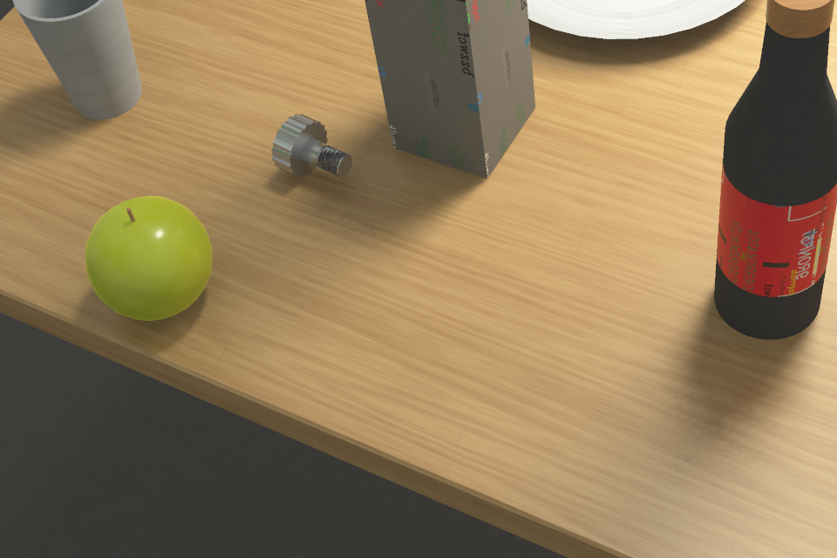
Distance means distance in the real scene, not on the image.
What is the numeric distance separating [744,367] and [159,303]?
0.337m

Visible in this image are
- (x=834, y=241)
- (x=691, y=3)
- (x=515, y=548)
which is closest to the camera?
(x=834, y=241)

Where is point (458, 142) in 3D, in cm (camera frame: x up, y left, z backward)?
(8.6, -2.5, -89.5)

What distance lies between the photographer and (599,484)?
0.762 m

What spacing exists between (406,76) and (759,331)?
0.855ft

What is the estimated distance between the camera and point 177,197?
0.932m

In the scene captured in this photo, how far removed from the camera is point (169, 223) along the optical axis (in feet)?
2.722

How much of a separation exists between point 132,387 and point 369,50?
1.107 m

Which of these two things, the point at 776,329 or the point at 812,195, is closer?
the point at 812,195

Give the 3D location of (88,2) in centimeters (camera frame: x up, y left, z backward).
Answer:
(18.8, 22.5, -97.0)

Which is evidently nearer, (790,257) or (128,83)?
(790,257)

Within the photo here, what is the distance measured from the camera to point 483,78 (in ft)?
2.789

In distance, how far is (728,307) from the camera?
805 mm

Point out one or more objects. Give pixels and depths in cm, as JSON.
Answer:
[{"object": "bolt", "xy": [307, 148], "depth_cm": 90.9}]

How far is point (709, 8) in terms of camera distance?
0.959 meters

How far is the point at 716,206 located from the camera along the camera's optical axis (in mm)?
872

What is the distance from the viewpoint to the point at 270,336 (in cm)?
85.1

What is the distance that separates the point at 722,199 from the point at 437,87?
0.200m
